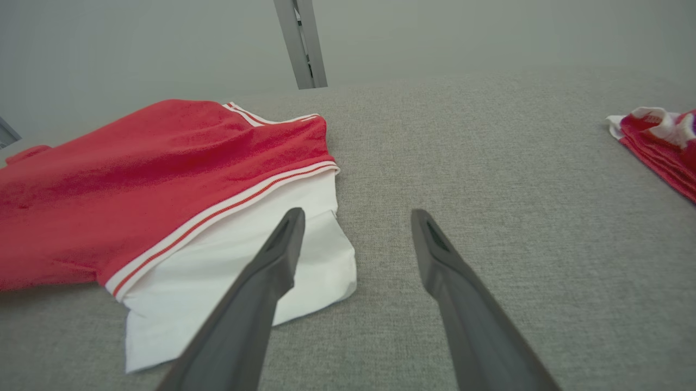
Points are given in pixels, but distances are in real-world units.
Input: Distance from pixel column 313, row 295 to pixel column 486, row 15?
Output: Approximately 647 mm.
Input: Pixel column 504, row 32 is how far from the camera?
Output: Approximately 549 mm.
Input: What's the depth to pixel column 287, row 177?
Output: Approximately 197 mm.
Input: depth from camera for pixel column 346, row 225
Output: Approximately 178 mm.
